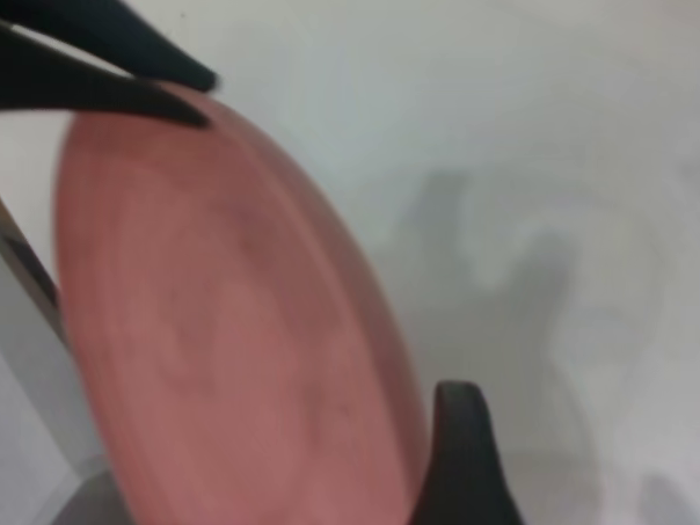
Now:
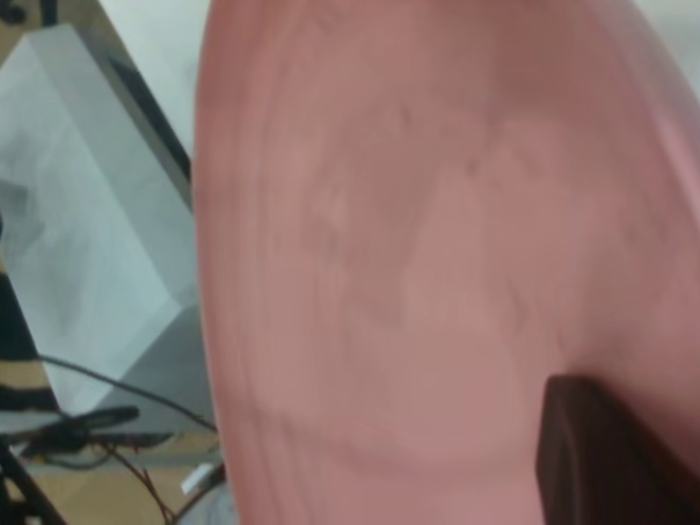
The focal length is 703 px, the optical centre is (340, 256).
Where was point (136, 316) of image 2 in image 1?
[34, 493]
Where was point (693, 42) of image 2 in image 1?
[459, 216]
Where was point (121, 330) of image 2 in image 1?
[18, 510]
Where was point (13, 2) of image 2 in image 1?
out of view
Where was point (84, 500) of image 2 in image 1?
out of view
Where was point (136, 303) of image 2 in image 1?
[33, 479]
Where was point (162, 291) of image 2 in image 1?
[61, 463]
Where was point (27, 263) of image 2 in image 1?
out of view
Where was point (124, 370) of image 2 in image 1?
out of view
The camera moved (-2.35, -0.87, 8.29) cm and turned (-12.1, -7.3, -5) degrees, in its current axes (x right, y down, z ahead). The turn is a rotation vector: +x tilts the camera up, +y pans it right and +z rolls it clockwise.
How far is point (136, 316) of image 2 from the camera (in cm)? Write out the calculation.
Match in image 1: (34, 493)
Lens distortion: small
Without the rotation = (34, 493) rotated by (12.1, 7.3, 5) degrees = (134, 309)
Shift in y = 309 − 316 = -7 px, too small to triangulate
Depth ≈ 105.5 cm
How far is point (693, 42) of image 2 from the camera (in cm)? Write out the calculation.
Match in image 1: (459, 216)
Lens distortion: small
Without the rotation = (459, 216) rotated by (12.1, 7.3, 5) degrees = (570, 75)
Shift in x = 570 − 693 = -123 px
Pixels from centre = 570 − 340 = 230 px
Depth = (focal length × move right − pixels from centre × move ahead) ÷ shift = (703 × (-2.35) − 230 × 8.29) ÷ (-123) = (-1652.05 − 1906.7) ÷ (-123) = -3558.75 ÷ (-123) = 28.9 cm
